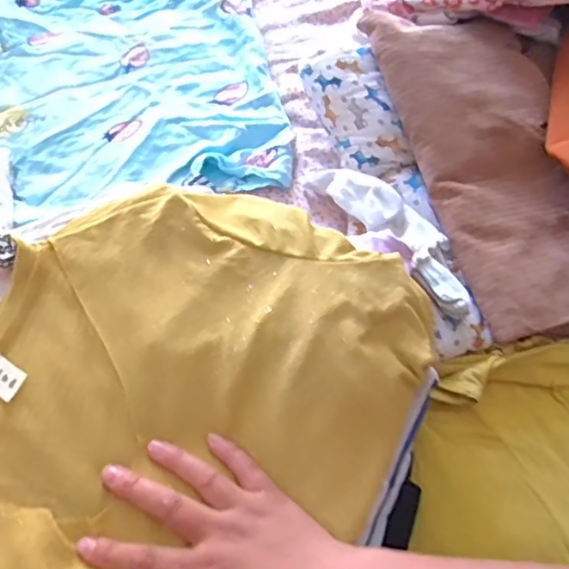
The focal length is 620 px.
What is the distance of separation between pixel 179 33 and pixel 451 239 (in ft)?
1.352

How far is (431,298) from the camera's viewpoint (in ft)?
1.673

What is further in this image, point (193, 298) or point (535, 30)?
point (535, 30)

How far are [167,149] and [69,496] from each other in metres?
0.373

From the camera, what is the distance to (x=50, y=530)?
361 mm

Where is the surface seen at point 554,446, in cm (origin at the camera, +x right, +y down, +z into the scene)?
(22.2, 13.2, 48.2)

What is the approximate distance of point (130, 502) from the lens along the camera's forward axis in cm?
38.1

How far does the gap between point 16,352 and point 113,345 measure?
59 mm

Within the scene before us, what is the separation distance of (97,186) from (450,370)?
0.383 meters

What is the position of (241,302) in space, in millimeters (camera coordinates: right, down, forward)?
(-28, 13, 433)

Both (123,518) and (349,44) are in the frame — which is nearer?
(123,518)

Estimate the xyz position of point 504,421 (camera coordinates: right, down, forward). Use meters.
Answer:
(0.182, 0.113, 0.489)

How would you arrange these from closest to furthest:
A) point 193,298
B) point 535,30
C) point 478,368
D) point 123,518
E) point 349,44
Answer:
1. point 123,518
2. point 193,298
3. point 478,368
4. point 535,30
5. point 349,44

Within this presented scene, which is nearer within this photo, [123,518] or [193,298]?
[123,518]

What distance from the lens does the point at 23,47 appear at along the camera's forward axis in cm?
72.5

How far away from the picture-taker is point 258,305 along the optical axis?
43.0 cm

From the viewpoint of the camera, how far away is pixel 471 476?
1.563 feet

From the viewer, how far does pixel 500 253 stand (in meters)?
0.512

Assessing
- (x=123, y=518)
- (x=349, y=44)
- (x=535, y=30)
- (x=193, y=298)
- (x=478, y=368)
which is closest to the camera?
(x=123, y=518)

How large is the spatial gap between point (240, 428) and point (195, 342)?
65mm

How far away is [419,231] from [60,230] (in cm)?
28.5

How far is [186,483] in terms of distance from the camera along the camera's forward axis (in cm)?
39.3

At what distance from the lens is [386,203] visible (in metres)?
0.541
